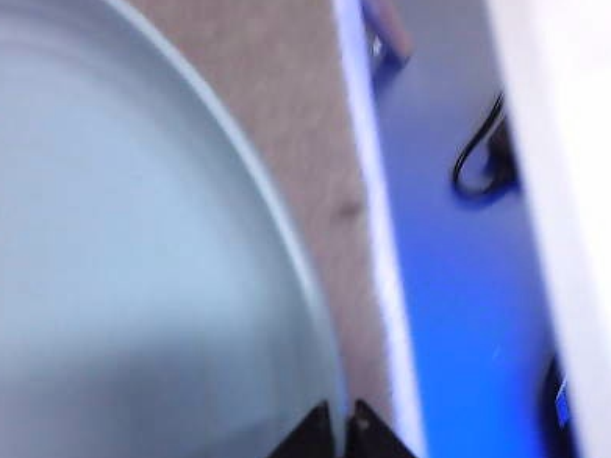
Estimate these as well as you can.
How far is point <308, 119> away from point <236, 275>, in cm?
Approximately 13.0 cm.
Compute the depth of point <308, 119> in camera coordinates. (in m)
Roughly 0.276 m.
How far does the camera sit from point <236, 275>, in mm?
It's roughly 159 mm from the lens.
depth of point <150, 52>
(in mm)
Estimated at 157 mm.
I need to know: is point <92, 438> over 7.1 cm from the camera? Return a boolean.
true
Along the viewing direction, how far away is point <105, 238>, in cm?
It's about 16.8 cm away.
